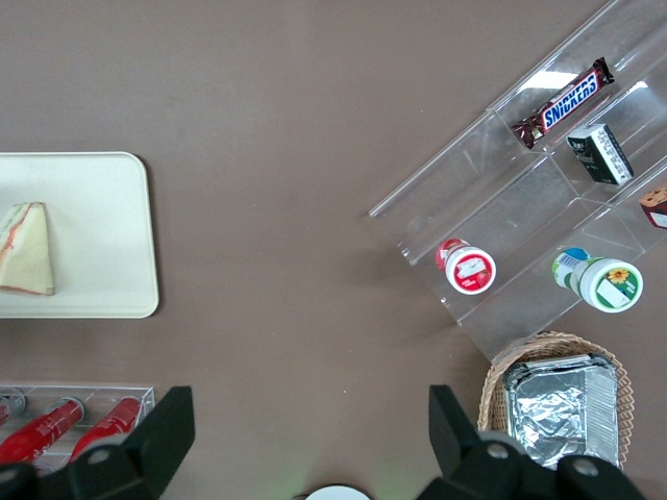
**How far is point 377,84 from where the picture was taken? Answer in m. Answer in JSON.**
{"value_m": 0.561}

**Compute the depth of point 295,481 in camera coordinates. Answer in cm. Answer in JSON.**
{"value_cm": 69.6}

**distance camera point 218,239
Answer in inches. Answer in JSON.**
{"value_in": 24.1}

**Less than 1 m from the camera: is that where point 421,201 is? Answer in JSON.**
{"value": true}

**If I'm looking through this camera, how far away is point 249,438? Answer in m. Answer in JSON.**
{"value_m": 0.683}

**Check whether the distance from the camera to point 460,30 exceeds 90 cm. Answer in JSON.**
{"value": false}

